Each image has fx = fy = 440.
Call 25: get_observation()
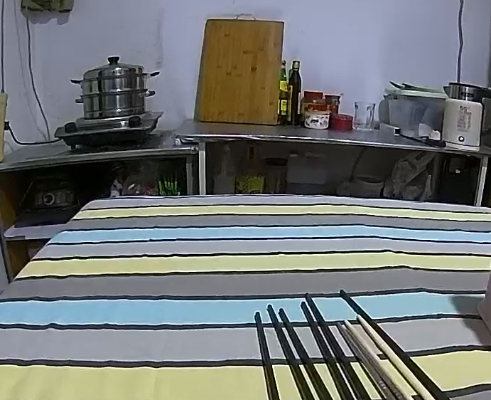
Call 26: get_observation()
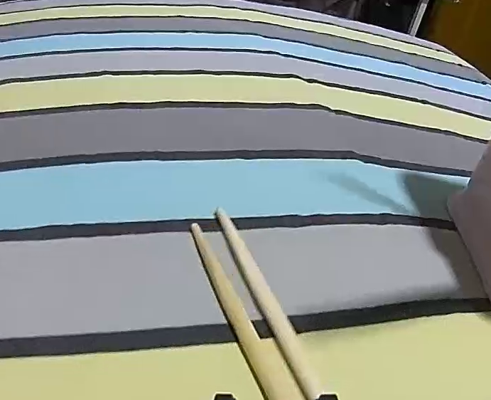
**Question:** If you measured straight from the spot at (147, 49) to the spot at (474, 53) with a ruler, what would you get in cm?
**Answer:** The estimated distance from the spot at (474, 53) to the spot at (147, 49) is 149 centimeters.

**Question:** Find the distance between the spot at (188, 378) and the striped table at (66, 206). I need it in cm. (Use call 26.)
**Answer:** As the crow flies, the spot at (188, 378) to the striped table at (66, 206) is 9 centimeters.

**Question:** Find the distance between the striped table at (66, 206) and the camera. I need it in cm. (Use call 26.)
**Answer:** Judging by eye, the striped table at (66, 206) is 17 centimeters from the camera.

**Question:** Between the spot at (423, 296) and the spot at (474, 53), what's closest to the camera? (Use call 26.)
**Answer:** Between the spot at (423, 296) and the spot at (474, 53), the lens is nearest to the spot at (423, 296).

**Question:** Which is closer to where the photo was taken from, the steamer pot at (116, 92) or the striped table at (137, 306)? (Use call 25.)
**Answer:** Of the steamer pot at (116, 92) and the striped table at (137, 306), the camera is closer to the striped table.

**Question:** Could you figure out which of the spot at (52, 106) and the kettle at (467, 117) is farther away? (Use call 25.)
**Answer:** Of the spot at (52, 106) and the kettle at (467, 117), the one with the larger depth is the spot at (52, 106).

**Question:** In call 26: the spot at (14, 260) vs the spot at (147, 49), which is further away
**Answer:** Comparing the spot at (14, 260) with the spot at (147, 49), the object at greater depth is the spot at (147, 49).

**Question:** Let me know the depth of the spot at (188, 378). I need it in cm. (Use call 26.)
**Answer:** The spot at (188, 378) lies at roughly 12 centimeters from the camera.

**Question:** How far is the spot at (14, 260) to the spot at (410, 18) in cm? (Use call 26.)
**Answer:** Going straight from the spot at (14, 260) to the spot at (410, 18) covers 139 centimeters.

